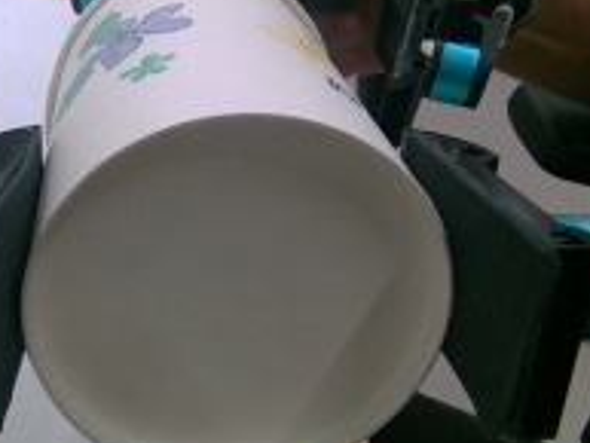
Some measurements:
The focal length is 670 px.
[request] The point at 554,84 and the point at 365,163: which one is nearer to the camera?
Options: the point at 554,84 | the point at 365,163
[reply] the point at 365,163
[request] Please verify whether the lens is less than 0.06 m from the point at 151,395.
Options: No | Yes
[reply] No
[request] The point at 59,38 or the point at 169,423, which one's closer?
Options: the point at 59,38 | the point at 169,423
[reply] the point at 169,423
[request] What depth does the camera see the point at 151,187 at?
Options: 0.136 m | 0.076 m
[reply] 0.076 m
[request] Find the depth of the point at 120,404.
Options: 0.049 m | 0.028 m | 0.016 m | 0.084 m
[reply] 0.084 m
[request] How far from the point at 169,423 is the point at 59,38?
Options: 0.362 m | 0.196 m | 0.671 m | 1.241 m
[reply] 0.362 m
